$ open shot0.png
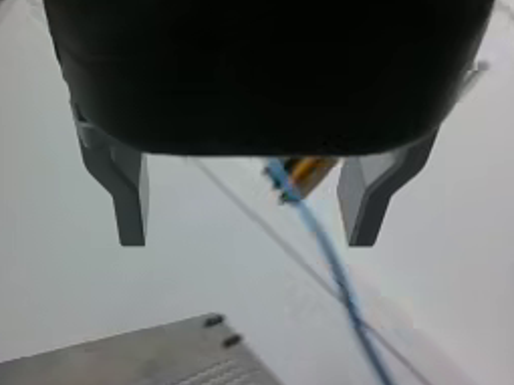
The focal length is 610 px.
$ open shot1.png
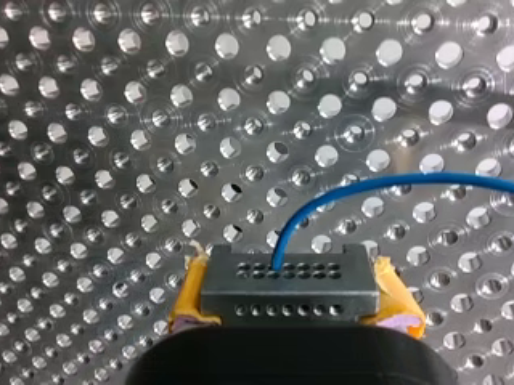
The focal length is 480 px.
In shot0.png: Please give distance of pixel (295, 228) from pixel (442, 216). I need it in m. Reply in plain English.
The distance separating pixel (295, 228) and pixel (442, 216) is roughly 0.34 m.
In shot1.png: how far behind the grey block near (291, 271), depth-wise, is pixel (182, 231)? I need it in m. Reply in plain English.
The extra depth of pixel (182, 231) over the grey block near (291, 271) is 0.11 m.
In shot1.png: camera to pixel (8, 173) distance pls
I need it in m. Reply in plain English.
Relative to the camera, pixel (8, 173) sits at a depth of 0.24 m.
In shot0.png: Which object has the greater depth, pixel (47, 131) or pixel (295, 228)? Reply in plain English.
Comparing how far pixel (47, 131) and pixel (295, 228) are from the camera, the farther is pixel (47, 131).
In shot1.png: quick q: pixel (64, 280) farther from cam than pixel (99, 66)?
yes
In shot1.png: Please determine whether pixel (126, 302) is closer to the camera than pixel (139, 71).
no
